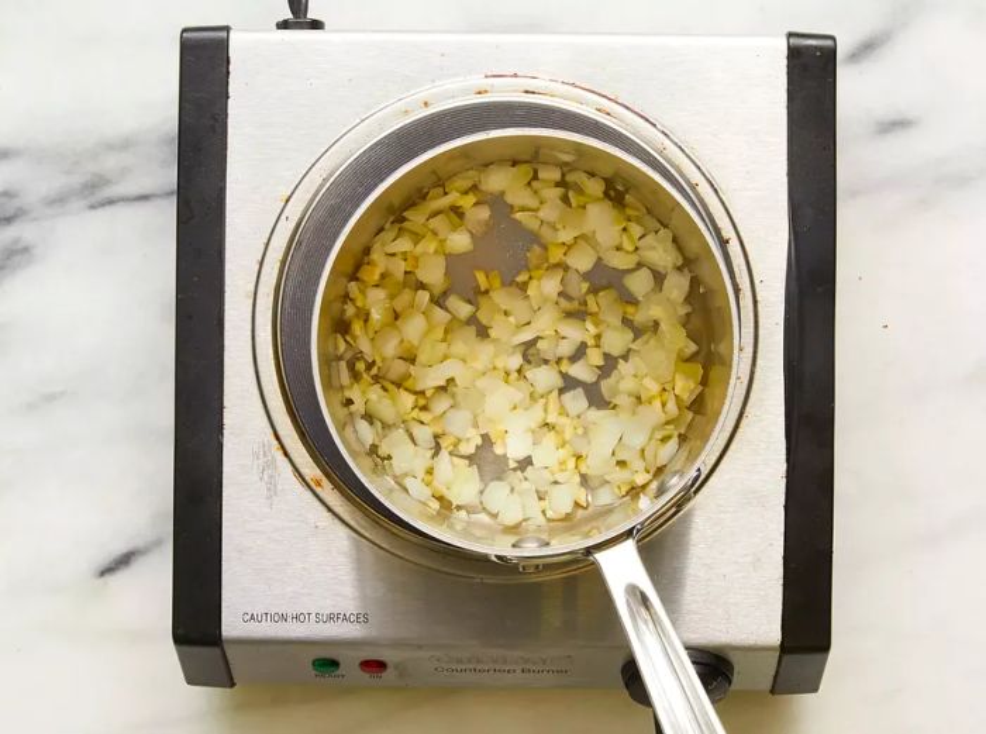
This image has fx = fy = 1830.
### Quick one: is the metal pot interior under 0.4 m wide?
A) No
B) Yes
B)

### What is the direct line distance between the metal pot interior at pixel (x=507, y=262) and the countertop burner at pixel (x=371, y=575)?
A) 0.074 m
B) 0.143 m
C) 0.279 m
B)

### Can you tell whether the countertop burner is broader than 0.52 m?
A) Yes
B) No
B)

